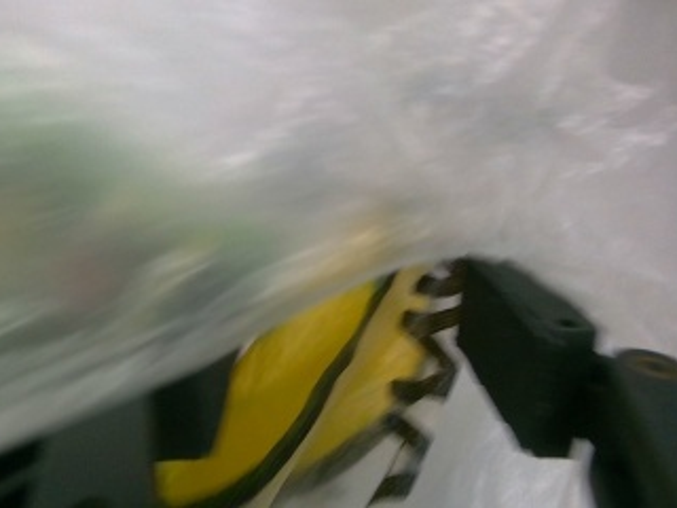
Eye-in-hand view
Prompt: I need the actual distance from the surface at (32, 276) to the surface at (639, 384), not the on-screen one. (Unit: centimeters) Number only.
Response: 12.0

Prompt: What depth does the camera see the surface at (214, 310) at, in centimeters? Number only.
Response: 11.3

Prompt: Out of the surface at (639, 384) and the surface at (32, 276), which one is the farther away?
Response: surface at (32, 276)

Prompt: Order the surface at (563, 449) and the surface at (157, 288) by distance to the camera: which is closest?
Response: surface at (563, 449)

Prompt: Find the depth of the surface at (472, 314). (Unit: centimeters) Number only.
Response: 9.2

